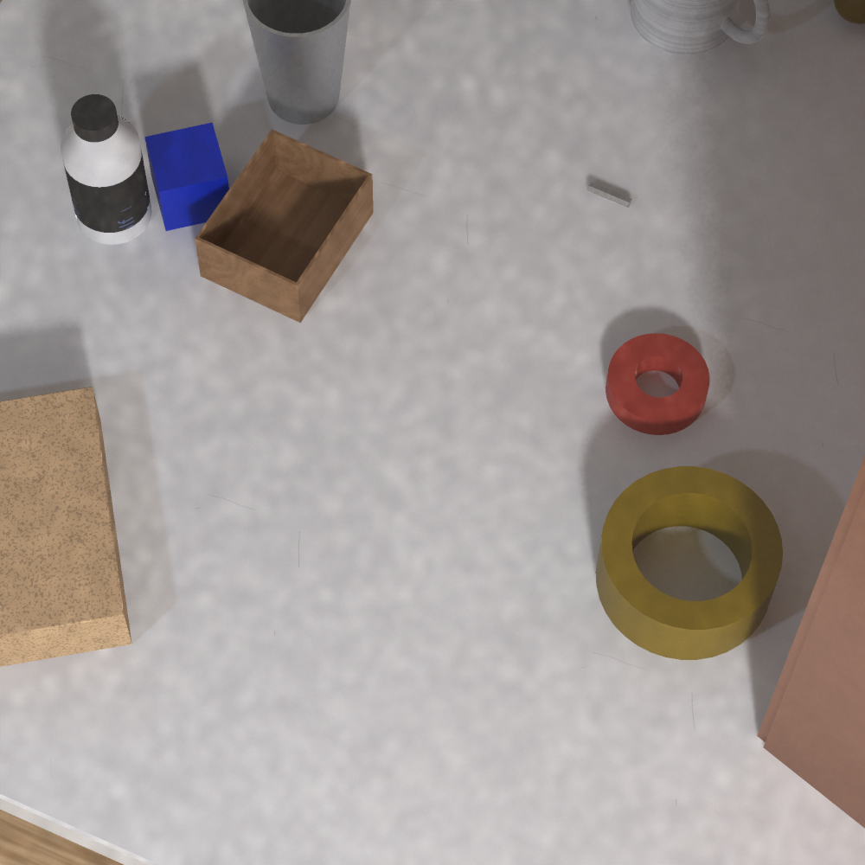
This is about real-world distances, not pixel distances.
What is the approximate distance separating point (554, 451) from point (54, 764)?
0.387 metres

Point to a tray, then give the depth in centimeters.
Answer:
(285, 225), 157.5 centimeters

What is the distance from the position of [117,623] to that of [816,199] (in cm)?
58.8

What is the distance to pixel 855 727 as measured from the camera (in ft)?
4.201

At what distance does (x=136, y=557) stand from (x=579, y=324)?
345 millimetres

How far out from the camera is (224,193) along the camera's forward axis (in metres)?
1.555

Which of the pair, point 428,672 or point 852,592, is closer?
point 852,592

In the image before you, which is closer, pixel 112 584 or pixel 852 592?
pixel 852 592

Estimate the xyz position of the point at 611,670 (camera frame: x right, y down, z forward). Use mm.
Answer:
(114, 152, 1418)

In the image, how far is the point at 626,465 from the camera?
148.9 cm

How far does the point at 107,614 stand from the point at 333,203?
366 mm

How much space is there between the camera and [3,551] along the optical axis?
140.3 cm

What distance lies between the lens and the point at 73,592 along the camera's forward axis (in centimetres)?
139.0

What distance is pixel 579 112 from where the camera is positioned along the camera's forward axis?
162.9cm

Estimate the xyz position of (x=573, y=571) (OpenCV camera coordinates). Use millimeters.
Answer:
(92, 90, 1451)

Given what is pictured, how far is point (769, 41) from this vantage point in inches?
65.46

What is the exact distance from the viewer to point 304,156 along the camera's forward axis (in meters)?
1.565

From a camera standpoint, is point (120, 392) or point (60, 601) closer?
point (60, 601)
